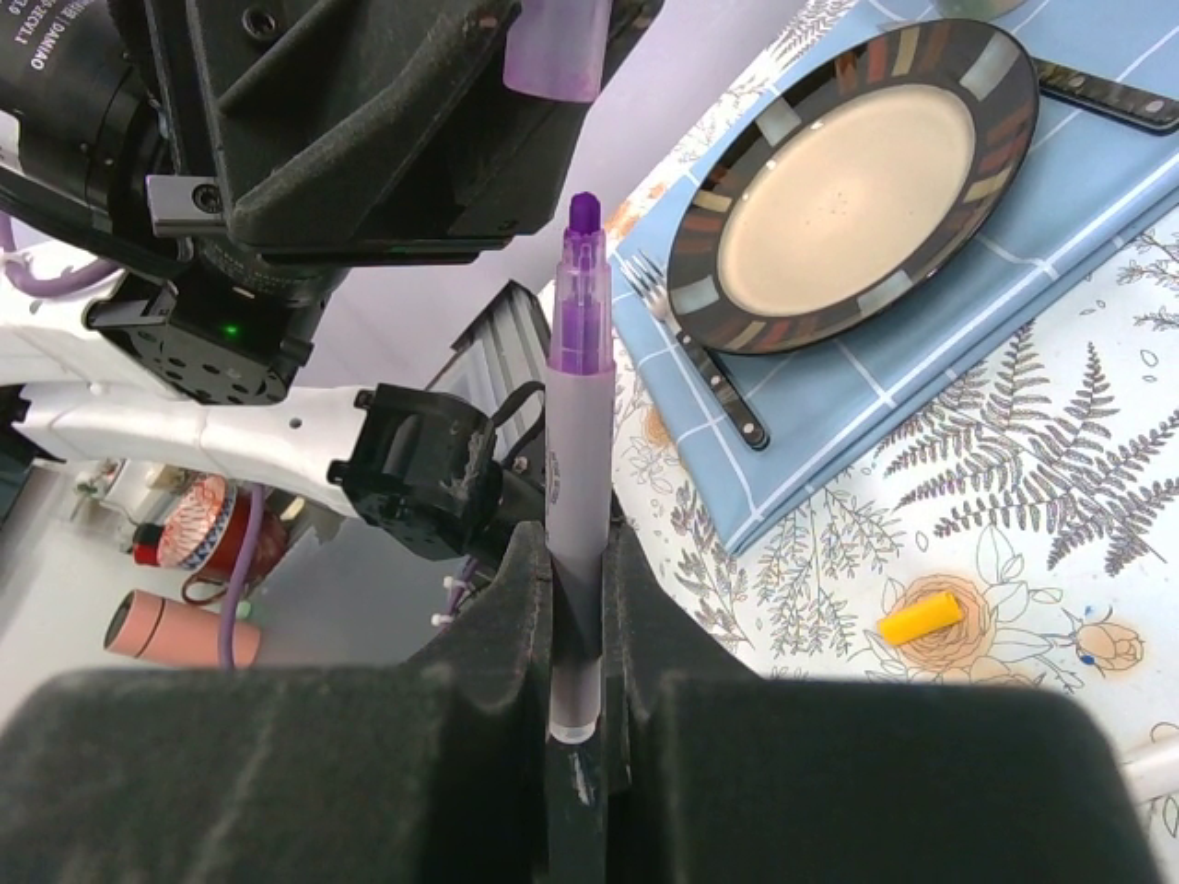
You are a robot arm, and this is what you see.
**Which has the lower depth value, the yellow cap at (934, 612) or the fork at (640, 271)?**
yellow cap

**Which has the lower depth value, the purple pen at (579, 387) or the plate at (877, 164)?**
purple pen

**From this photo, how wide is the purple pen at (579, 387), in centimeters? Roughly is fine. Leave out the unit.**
1

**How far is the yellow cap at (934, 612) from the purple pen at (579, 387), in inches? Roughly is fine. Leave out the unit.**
9

